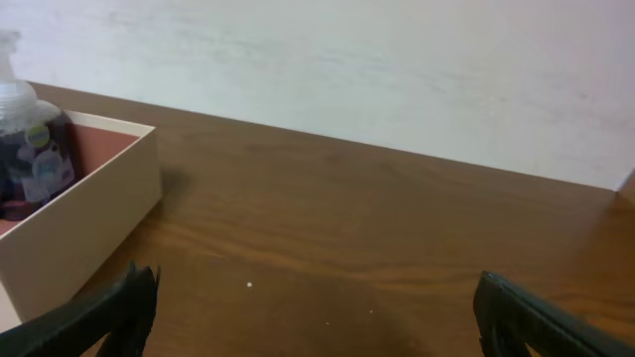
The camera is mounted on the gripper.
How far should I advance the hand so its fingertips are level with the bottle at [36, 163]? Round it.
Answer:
Roughly 21 cm.
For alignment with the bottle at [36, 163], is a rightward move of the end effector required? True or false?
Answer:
False.
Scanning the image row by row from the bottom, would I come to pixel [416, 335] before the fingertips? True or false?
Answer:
True.
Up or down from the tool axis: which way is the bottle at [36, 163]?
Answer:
Down.
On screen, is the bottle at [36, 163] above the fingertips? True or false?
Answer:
True.
